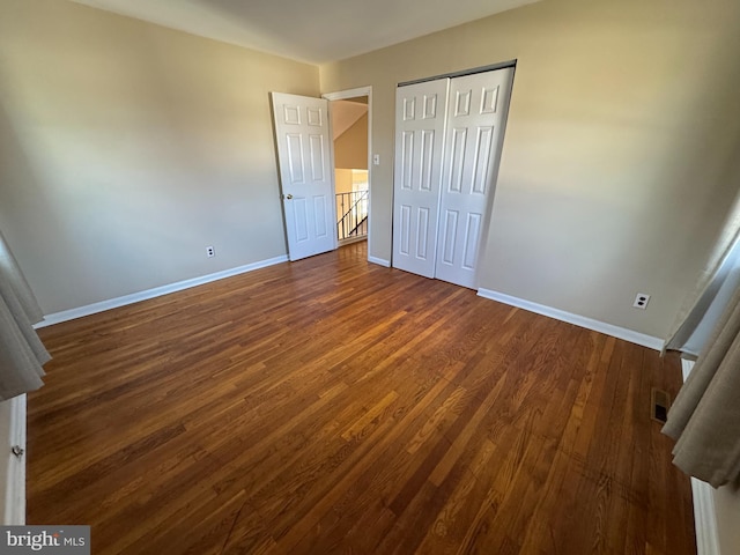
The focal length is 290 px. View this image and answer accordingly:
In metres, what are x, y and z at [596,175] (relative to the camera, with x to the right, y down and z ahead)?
(1.63, -0.74, 2.08)

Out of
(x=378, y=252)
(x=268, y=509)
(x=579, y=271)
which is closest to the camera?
(x=268, y=509)

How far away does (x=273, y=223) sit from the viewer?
12.2ft

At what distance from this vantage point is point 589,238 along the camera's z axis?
7.30 feet

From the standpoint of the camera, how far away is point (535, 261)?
8.29 ft

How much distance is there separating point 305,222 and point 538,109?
2797 mm

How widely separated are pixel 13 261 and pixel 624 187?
389 cm

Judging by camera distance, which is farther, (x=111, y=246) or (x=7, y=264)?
(x=111, y=246)

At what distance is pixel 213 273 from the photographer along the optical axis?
10.9 ft

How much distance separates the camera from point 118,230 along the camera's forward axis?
2.62m

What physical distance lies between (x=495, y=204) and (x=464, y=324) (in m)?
1.11

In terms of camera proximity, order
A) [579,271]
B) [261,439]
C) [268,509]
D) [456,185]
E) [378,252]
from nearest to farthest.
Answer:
[268,509] < [261,439] < [579,271] < [456,185] < [378,252]

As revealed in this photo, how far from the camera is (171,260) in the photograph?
9.83ft

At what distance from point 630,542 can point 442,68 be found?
129 inches

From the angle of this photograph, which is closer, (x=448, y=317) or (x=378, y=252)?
(x=448, y=317)

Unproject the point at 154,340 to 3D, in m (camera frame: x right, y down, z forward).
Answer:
(-1.67, 0.49, 2.24)

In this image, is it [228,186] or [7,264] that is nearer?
[7,264]

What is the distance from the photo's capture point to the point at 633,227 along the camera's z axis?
80.5 inches

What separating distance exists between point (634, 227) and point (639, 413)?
125 cm

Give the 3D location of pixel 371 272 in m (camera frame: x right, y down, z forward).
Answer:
(0.02, -0.06, 3.58)

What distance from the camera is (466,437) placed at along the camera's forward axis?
1.47 meters

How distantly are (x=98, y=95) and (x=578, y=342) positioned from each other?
4.22m

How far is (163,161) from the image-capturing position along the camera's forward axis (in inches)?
107
